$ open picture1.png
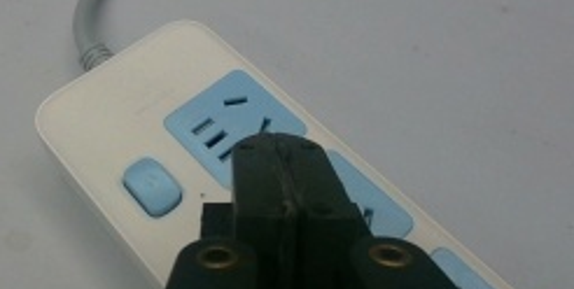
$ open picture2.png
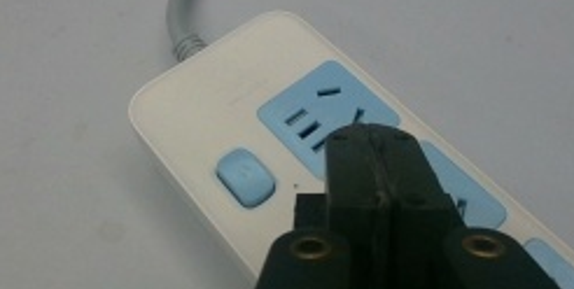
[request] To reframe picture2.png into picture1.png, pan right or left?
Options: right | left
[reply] right
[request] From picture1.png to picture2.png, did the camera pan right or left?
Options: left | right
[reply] left
